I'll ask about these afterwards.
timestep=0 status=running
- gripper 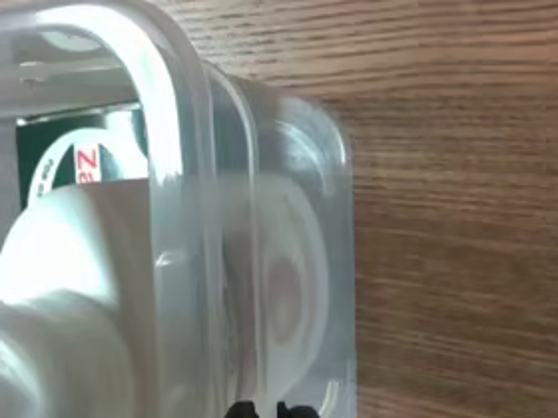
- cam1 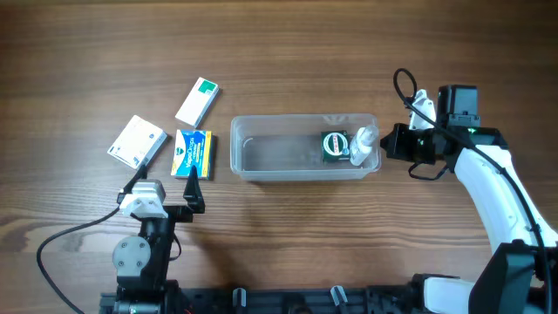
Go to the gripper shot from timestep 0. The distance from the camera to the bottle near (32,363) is 10.6 cm.
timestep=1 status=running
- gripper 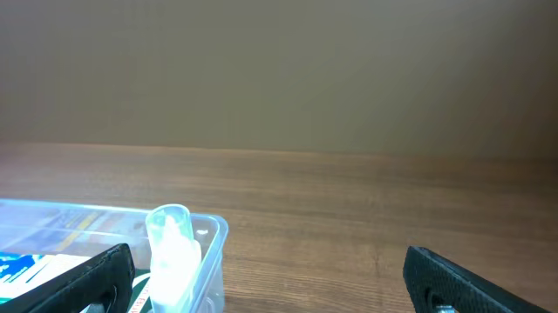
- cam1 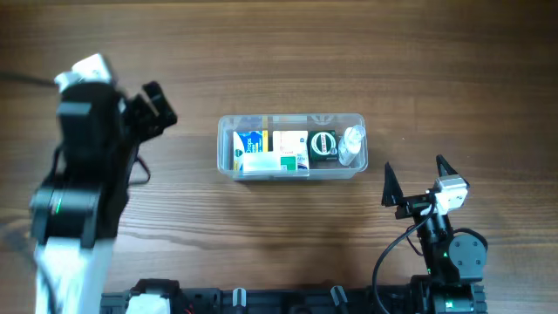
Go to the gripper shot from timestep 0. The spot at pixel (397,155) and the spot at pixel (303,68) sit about 3.8 cm from each other.
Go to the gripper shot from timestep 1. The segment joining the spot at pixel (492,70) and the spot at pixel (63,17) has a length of 84.2 cm.
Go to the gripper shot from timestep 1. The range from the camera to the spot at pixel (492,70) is 50.4 cm.
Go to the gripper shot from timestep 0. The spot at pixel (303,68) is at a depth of 19.0 cm.
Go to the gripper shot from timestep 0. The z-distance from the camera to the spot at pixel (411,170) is 17.9 cm.
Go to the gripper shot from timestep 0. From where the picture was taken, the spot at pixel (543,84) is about 16.2 cm away.
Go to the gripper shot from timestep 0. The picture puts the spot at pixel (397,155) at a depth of 18.0 cm.
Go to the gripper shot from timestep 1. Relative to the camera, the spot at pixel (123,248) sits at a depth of 8.8 cm.
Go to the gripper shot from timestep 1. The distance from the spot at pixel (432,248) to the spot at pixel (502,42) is 38.8 cm.
